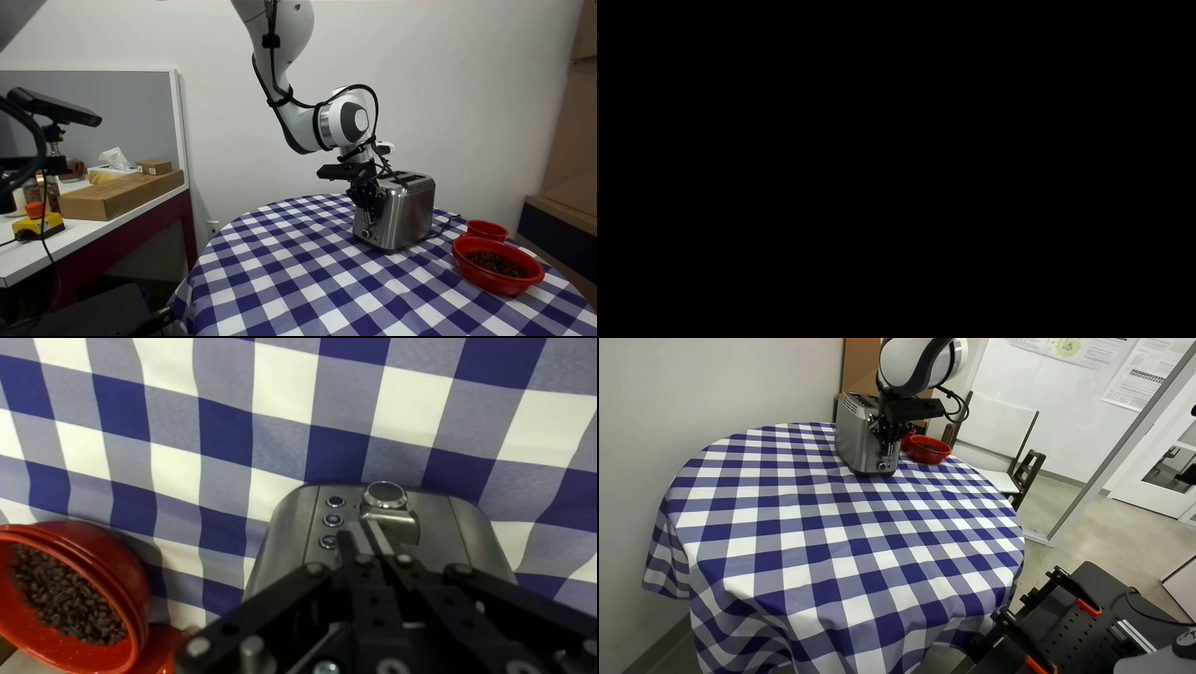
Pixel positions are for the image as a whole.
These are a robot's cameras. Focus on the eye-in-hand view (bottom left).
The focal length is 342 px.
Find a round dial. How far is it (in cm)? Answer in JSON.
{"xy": [384, 494], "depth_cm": 18.5}
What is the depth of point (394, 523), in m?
0.172
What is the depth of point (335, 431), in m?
0.240
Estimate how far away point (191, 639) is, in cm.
8.8
